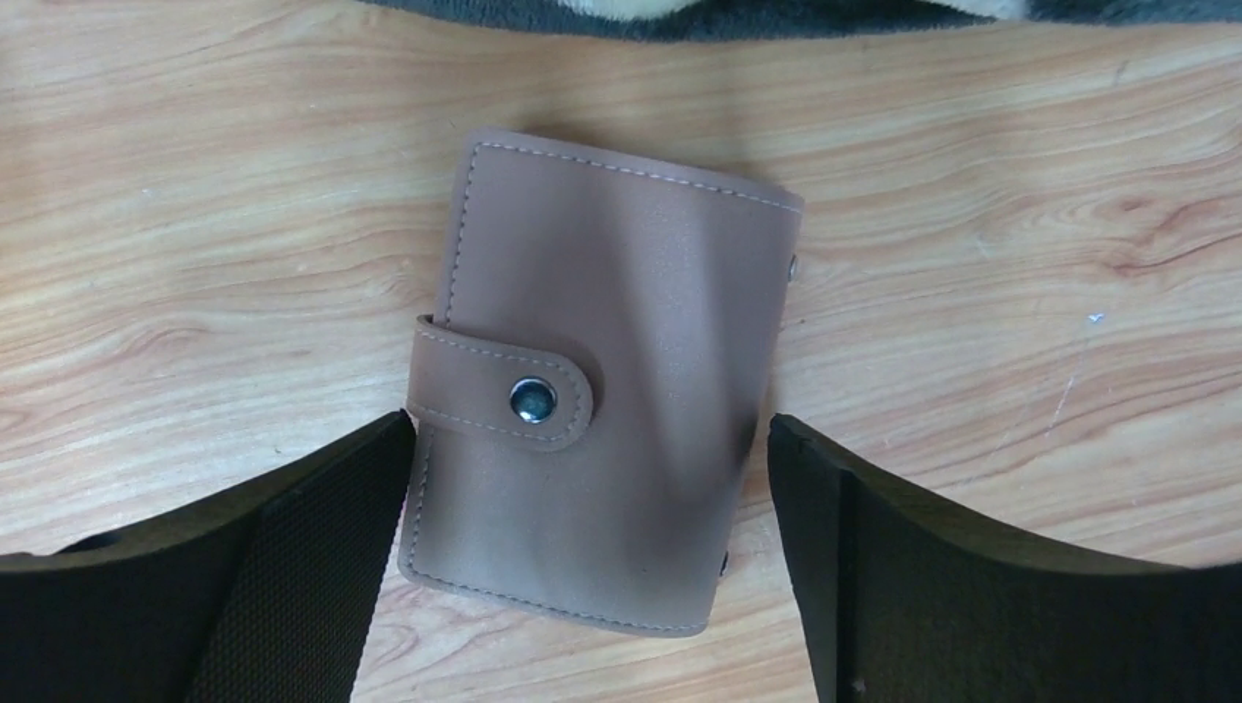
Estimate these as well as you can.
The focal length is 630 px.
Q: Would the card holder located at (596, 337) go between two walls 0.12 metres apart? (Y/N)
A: Y.
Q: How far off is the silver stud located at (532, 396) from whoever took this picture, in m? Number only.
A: 0.130
